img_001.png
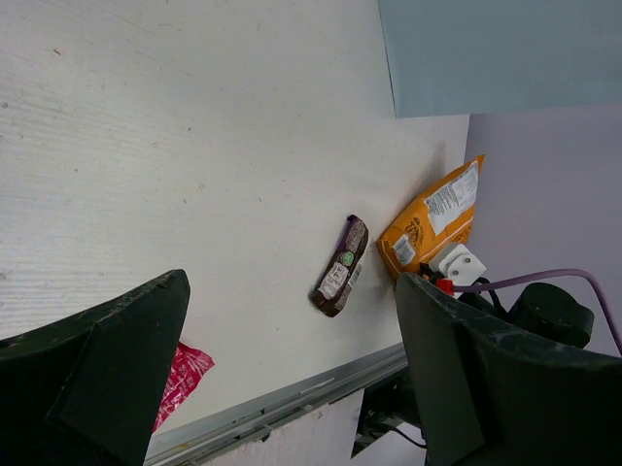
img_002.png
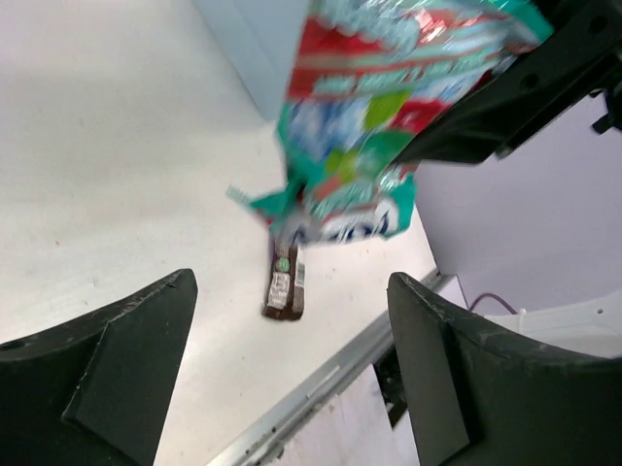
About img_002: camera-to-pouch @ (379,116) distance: 172 mm
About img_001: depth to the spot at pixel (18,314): 221 mm
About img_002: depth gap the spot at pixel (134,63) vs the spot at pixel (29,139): 87 mm
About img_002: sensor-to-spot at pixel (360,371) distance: 557 mm
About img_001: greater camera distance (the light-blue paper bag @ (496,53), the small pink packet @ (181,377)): the light-blue paper bag
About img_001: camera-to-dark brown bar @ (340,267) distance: 451 mm
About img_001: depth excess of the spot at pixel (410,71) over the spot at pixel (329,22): 87 mm
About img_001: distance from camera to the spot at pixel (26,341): 78 mm
